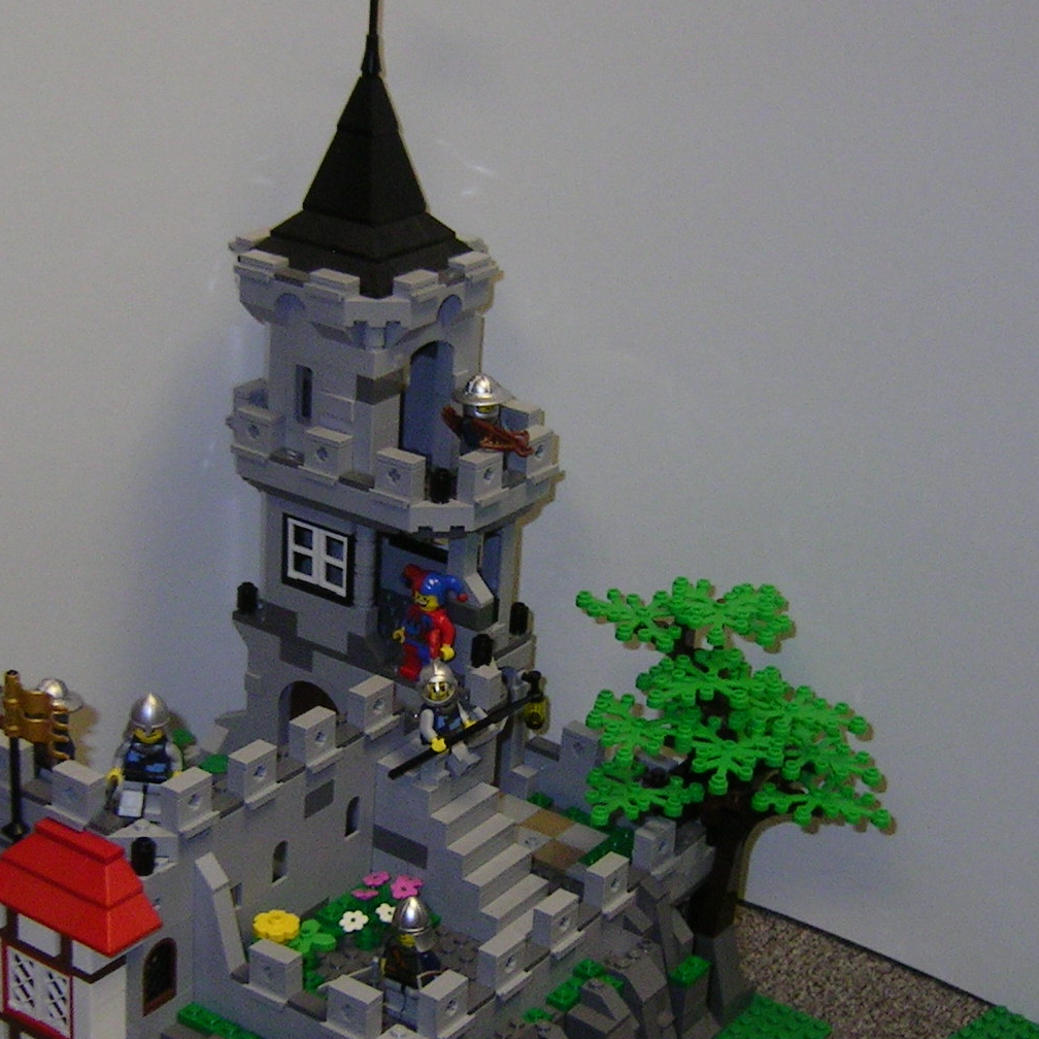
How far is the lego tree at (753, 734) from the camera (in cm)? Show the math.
Endpoints: (577, 598), (743, 874)
Physical size ~ 12.1 cm
Size in the image = sqrt((743 - 577)**2 + (874 - 598)**2) = 322 px
Focal length ~ 2190 px
Depth = focal length * physical size / size in the image = 2190 * 12.1 / 322 = 82.3 cm
